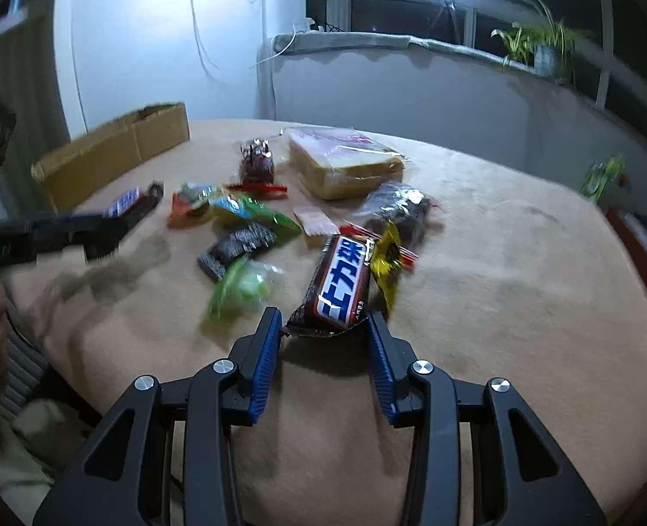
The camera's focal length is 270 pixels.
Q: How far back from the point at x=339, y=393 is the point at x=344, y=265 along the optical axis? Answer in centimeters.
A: roughly 2.3cm
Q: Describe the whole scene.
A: A round table with a tan covering holds a pile of wrapped snacks and sweets, with a cardboard box near its far left edge. A black gripper reaches in from the bottom of the view, and part of another black device shows at the left. Behind the table are a pale wall, windows and some green plants.
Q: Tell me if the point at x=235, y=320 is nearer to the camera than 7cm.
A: no
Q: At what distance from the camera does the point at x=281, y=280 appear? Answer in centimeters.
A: roughly 15.5cm
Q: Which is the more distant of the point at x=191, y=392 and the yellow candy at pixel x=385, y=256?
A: the yellow candy at pixel x=385, y=256
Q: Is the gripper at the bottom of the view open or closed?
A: Open
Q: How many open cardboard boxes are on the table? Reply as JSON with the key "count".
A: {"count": 1}
